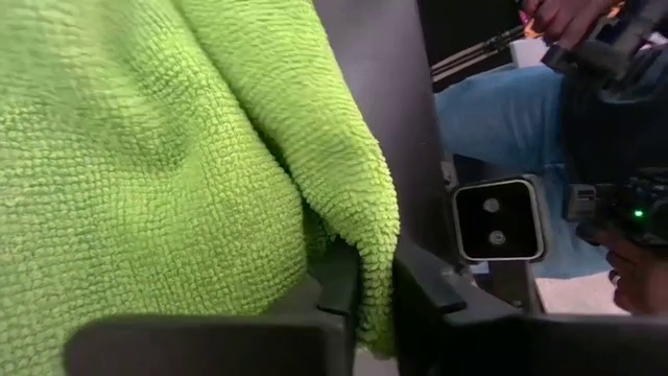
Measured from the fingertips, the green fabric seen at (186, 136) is 6.3 cm away.
